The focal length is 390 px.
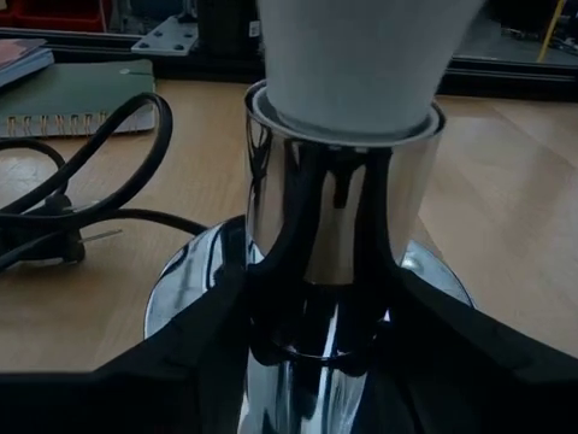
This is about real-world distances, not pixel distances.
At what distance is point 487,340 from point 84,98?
0.349 metres

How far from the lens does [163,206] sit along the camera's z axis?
0.771 feet

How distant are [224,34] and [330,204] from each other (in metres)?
0.382

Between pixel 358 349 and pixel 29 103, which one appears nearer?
pixel 358 349

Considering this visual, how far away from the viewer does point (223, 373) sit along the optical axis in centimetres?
7.3

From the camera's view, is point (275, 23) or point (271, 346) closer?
point (275, 23)

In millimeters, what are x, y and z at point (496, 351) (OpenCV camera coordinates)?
(34, 22, 64)

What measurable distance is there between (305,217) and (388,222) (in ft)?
0.061

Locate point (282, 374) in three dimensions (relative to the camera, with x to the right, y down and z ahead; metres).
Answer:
(-0.002, 0.040, 0.100)

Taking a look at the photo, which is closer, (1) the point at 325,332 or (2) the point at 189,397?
(2) the point at 189,397

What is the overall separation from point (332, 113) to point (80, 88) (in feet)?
1.116

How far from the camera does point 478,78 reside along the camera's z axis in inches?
17.90

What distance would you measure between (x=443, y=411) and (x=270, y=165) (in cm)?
6.0

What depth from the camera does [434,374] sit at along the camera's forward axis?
0.260 feet

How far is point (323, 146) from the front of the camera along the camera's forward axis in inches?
2.96

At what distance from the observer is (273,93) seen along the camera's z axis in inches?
3.18

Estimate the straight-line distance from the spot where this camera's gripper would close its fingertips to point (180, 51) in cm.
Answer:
39.1

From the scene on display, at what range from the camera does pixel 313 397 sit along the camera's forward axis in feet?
0.318

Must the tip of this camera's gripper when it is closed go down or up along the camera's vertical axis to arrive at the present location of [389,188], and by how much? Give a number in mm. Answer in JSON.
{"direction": "up", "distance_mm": 25}

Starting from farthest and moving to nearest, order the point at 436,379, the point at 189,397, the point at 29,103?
the point at 29,103, the point at 436,379, the point at 189,397

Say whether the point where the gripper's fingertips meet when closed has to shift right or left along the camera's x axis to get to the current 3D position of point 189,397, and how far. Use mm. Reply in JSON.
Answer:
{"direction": "left", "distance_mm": 23}

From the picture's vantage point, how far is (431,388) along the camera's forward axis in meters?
0.081

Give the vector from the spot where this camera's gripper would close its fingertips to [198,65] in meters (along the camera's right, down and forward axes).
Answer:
(-0.107, -0.183, 0.309)

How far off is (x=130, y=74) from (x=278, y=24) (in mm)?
362

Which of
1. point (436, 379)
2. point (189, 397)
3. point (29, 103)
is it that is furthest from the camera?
point (29, 103)

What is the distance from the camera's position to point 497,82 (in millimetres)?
457

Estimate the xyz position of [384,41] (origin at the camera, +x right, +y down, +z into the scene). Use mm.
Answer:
(16, -29, 66)
